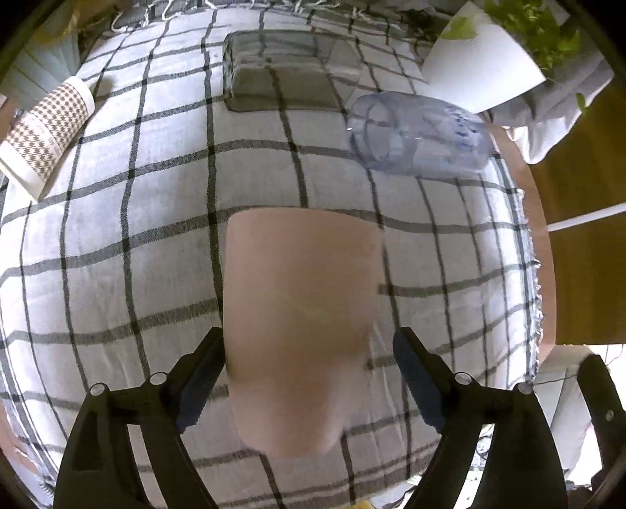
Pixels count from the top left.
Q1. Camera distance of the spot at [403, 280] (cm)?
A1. About 17.2 centimetres from the camera.

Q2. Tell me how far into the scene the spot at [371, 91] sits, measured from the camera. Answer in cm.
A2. The camera is 19.4 centimetres from the spot at [371, 91].

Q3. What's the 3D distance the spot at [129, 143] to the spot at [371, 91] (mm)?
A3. approx 227 millimetres

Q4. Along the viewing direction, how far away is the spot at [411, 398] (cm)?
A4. It's about 16.2 centimetres away.

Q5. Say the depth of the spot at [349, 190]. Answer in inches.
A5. Looks like 6.6 inches.

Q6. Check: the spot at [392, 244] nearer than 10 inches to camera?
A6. Yes

